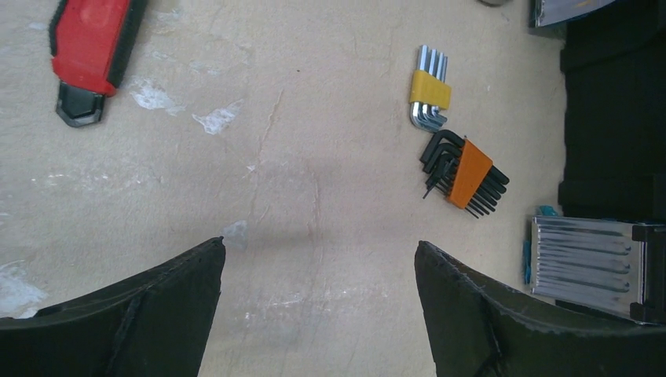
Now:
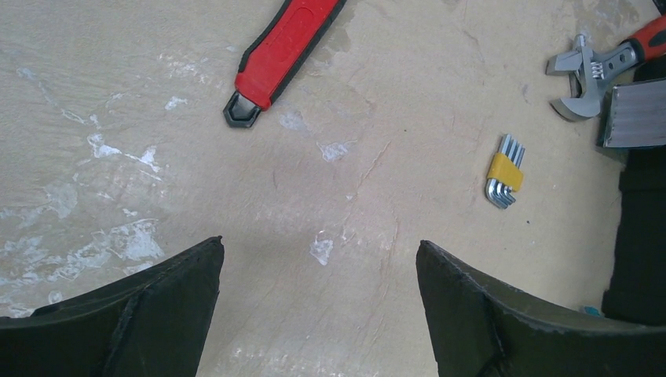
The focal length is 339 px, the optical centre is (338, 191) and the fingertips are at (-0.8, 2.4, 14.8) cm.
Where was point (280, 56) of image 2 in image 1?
[97, 18]
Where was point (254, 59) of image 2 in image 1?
[63, 34]
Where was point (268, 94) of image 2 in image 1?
[102, 75]
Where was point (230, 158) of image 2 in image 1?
[89, 164]
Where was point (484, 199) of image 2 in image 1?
[410, 125]
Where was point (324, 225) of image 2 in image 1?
[230, 206]
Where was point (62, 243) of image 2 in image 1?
out of view
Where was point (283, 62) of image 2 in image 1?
[104, 27]
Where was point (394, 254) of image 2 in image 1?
[321, 214]
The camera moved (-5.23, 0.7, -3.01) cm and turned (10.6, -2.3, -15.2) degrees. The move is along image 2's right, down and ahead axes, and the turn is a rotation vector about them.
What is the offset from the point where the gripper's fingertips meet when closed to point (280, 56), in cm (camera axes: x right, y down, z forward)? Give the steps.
Match in image 1: (97, 18)
Lens distortion: small
Corrected for the turn = (97, 18) rotated by (-10.6, 2.3, 15.2) degrees = (176, 46)
Shift in x = 176 - 280 = -104 px
Pixels from centre = 176 - 338 = -162 px
Depth = (focal length * move right - pixels from centre * move ahead) / shift = (339 * (-5.23) - (-162) * (-3.01)) / (-104) = (-1772.97 - 487.62) / (-104) = -2260.59 / (-104) = 21.7 cm
Right of the camera = (x - centre x) * depth / focal length = (280 - 338) * 21.7 / 339 = -3.7 cm
Down from the camera = (y - centre y) * depth / focal length = (56 - 191) * 21.7 / 339 = -8.6 cm
Offset = (right, down, depth) - fingertips = (-3.7, -8.6, 21.7) - (-0.8, 2.4, 14.8) = (-2.9, -11.0, 6.9) cm
If I closed now, would that point be between the fingertips? no
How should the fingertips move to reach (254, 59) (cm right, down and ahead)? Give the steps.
Match in image 1: (63, 34)
Lens distortion: small
Corrected for the turn = (63, 34) rotated by (-10.6, 2.3, 15.2) degrees = (142, 51)
Shift in x = 142 - 254 = -112 px
Pixels from centre = 142 - 338 = -196 px
Depth = (focal length * move right - pixels from centre * move ahead) / shift = (339 * (-5.23) - (-196) * (-3.01)) / (-112) = (-1772.97 - 589.96) / (-112) = -2362.93 / (-112) = 21.1 cm
Right of the camera = (x - centre x) * depth / focal length = (254 - 338) * 21.1 / 339 = -5.2 cm
Down from the camera = (y - centre y) * depth / focal length = (59 - 191) * 21.1 / 339 = -8.2 cm
Offset = (right, down, depth) - fingertips = (-5.2, -8.2, 21.1) - (-0.8, 2.4, 14.8) = (-4.4, -10.6, 6.3) cm
If I closed now, would that point be between the fingertips? no
